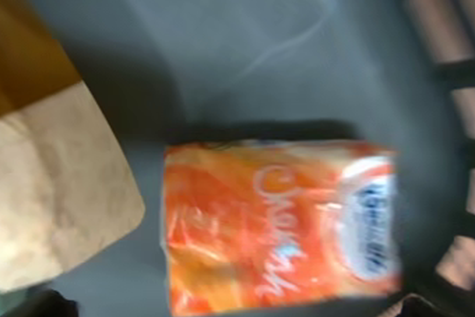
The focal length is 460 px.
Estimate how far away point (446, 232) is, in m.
0.163
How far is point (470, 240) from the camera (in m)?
0.154
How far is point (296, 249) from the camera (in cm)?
13.8
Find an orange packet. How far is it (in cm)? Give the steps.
Pixel: (278, 205)
Edge pixels: (164, 232), (390, 217)
Apparent size = sqrt((390 - 164)^2 + (232 - 217)^2) = 226 px
True size: about 7.0 cm
Depth = focal length * true size / apparent size = 460 * 7.0 / 226 = 14.2 cm
